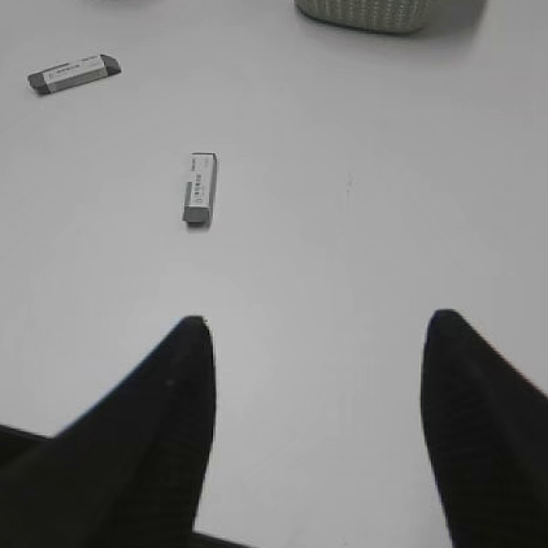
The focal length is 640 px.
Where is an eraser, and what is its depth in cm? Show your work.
Location: (59, 78)
Edge pixels: (31, 86), (116, 61)
Size in pixels = √((116 − 31)² + (86 − 61)²) = 89 px
True size ≈ 6.2 cm
Depth = focal length × true size / size in pixels = 640 × 6.2 / 89 = 44.6 cm
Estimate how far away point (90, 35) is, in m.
0.507
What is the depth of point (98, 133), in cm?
45.0
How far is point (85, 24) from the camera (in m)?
0.515
